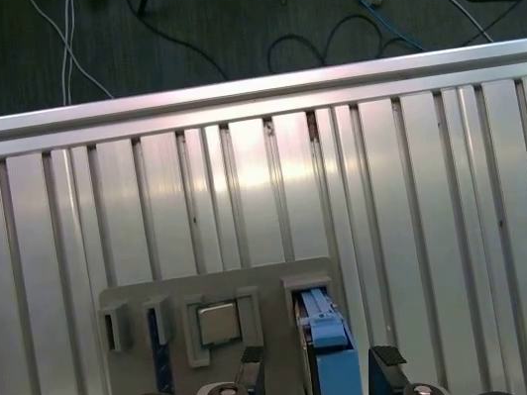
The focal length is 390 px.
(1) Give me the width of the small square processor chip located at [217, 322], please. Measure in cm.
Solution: About 3.3 cm.
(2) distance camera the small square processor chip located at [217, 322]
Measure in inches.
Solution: Maybe 13.1 in.
